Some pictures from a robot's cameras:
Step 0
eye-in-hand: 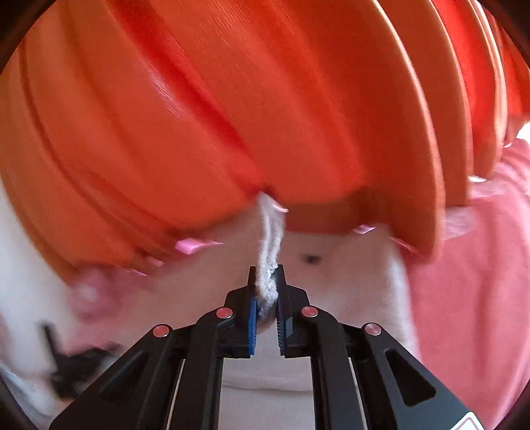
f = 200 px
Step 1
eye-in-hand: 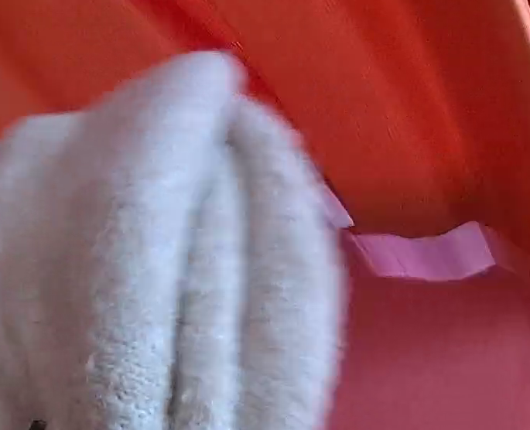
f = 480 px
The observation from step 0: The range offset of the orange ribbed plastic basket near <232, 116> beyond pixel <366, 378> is 0.171m.
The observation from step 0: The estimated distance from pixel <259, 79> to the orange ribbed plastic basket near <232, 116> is 0.058m.
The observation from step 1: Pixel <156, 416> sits 0.084m from the camera.
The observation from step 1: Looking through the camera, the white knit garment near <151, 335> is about 0.091m away.
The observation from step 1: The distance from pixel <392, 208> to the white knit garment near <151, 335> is 0.317m.
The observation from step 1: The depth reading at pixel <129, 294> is 0.093m.
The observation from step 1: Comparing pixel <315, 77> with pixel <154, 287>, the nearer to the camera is pixel <154, 287>.
